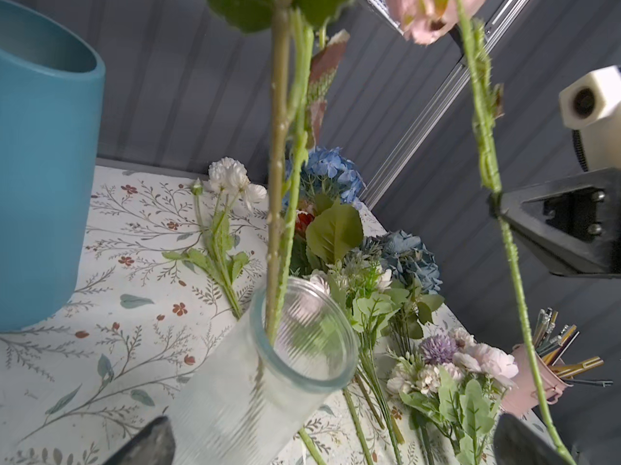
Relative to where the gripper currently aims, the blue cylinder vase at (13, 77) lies sixteen centimetres left and nine centimetres up.
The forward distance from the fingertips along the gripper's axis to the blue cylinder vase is twelve centimetres.
